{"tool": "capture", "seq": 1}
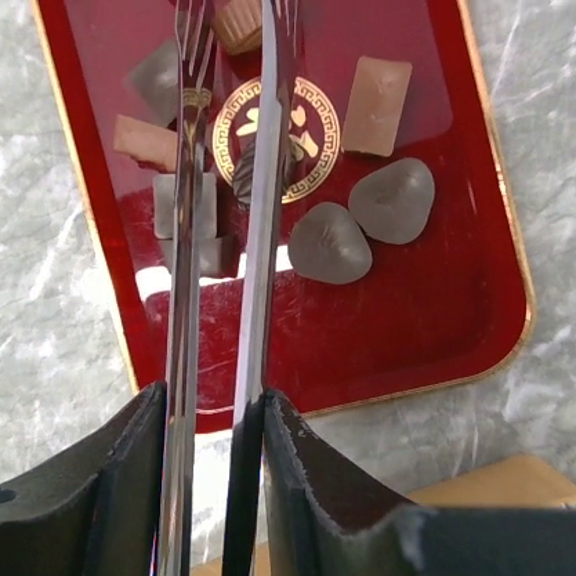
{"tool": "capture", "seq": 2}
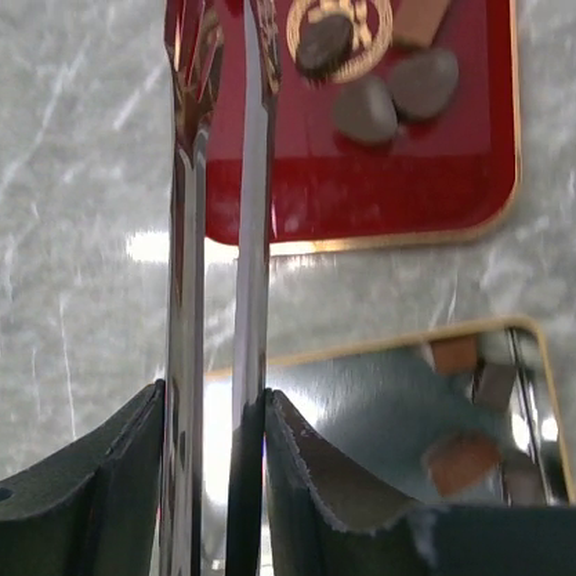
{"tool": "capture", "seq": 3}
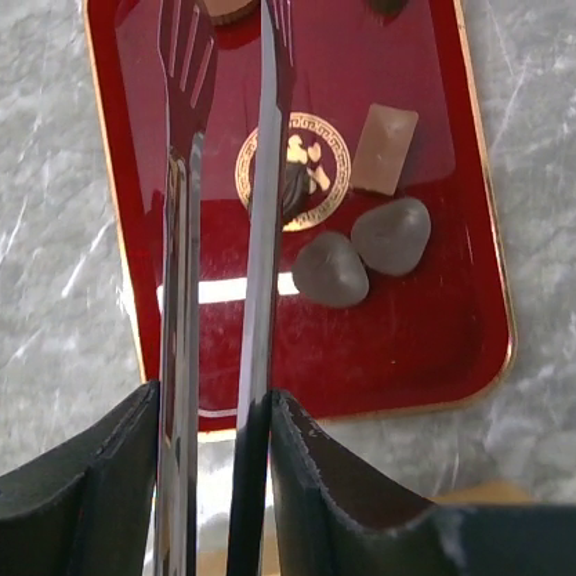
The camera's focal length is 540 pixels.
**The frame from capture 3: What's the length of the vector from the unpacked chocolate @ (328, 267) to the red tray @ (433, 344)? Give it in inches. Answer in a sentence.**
That's roughly 2.4 inches.

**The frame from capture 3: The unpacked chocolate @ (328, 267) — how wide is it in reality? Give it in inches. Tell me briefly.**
roughly 1.2 inches

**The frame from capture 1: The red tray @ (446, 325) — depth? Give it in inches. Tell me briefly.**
Somewhere near 9.1 inches.

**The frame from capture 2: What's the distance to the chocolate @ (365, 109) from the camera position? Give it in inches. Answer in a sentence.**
It's 10.4 inches away.

